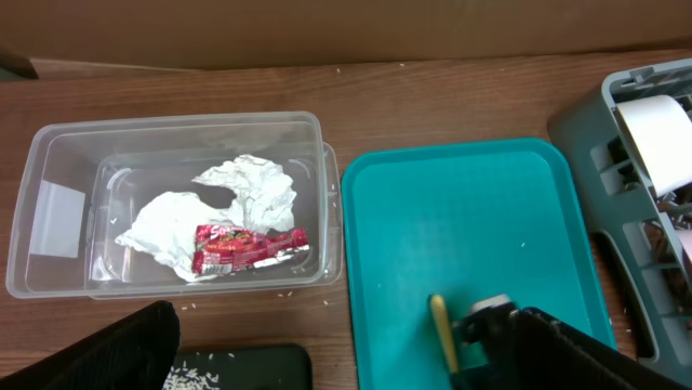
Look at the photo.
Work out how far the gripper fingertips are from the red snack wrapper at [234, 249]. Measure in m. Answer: 0.349 metres
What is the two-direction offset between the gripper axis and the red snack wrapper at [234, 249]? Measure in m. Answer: left 0.135 metres / down 0.168 metres
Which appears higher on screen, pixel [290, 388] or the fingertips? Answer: the fingertips
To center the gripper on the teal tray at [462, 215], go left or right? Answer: right
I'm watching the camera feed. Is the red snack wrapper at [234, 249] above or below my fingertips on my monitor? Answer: above
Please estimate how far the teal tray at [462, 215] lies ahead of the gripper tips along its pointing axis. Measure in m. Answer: 0.333 metres
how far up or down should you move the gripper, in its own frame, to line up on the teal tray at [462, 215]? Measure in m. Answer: down 0.154 metres
